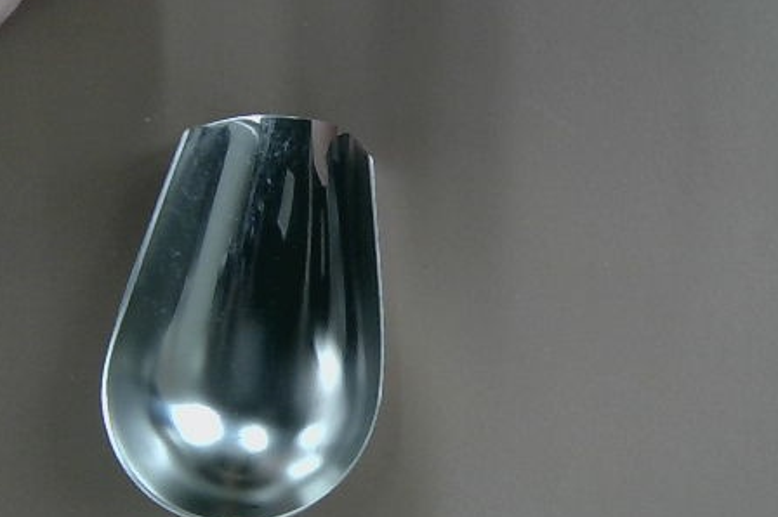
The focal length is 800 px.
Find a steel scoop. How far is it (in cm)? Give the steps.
Position in the image: (247, 353)
Edge pixels: (106, 424), (372, 424)
Span in the image = 372 - 106 = 266 px
Real span ≈ 9.3 cm
Distance = focal length · real span / span in the image = 800 · 9.3 / 266 = 28.0 cm
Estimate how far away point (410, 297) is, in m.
0.321
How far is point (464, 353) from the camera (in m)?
0.323
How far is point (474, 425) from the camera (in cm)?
32.6
